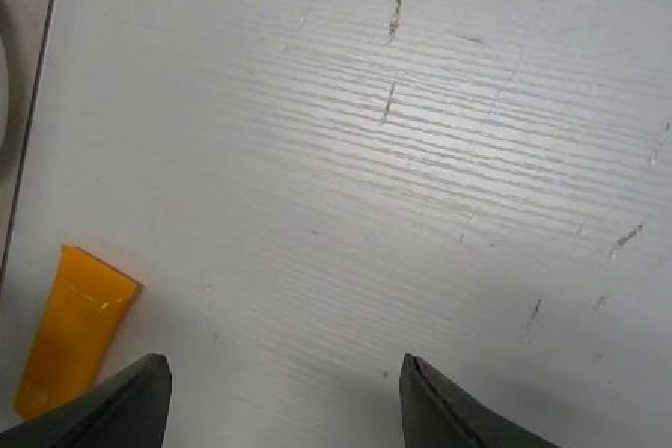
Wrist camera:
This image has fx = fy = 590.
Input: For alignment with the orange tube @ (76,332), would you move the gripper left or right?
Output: left
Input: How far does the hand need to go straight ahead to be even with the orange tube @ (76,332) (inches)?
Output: approx. 3.5 inches
